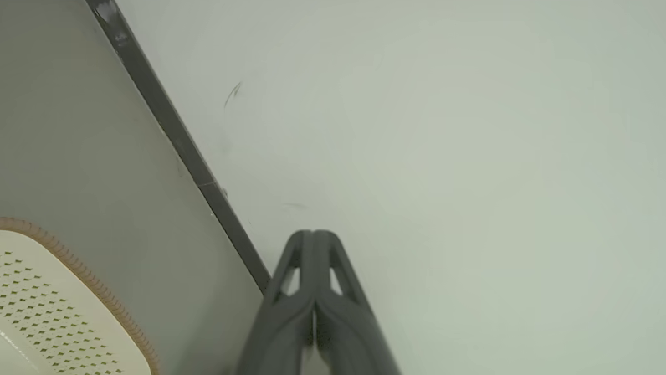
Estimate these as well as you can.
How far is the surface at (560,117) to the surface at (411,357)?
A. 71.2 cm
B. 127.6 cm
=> A
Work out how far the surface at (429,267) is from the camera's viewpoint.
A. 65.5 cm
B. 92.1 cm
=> B
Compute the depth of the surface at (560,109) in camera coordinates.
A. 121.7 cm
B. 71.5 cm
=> B
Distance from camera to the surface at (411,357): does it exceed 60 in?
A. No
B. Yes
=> A
